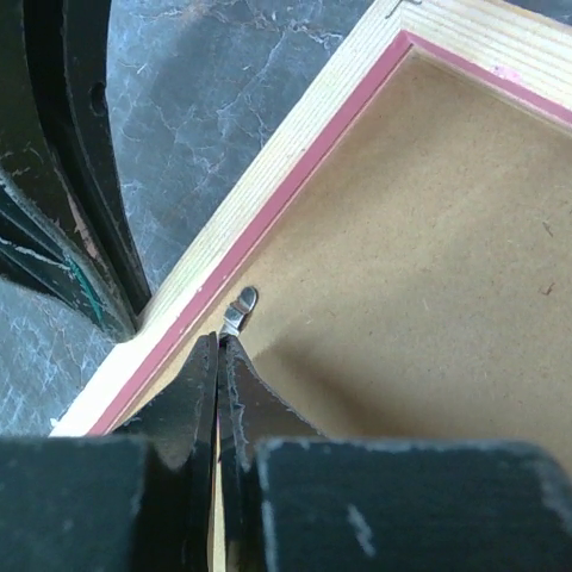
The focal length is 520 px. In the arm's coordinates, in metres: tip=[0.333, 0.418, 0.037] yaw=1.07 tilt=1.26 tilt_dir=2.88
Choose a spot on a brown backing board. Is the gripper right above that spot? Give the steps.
Brown backing board: at (487, 274)
Spot straight below the gripper: (254, 354)
Offset right in the image ≈ 0.070 m
Offset up in the image ≈ 0.011 m
Image right, in the arm's axes = (cos(yaw), sin(yaw)) = (cos(1.07), sin(1.07)) = (0.480, 0.877)
Image up, in the arm's axes = (-sin(yaw), cos(yaw)) = (-0.877, 0.480)
Move = offset right × image right + offset up × image up = 0.070 × (0.480, 0.877) + 0.011 × (-0.877, 0.480) = (0.024, 0.067) m
Target = tip + move = (0.333, 0.418) + (0.024, 0.067) = (0.357, 0.485) m
Distance to move = √(0.024² + 0.067²) = 0.071 m
Lined up (within 0.02 m)? 0.071 ≥ 0.02, so no
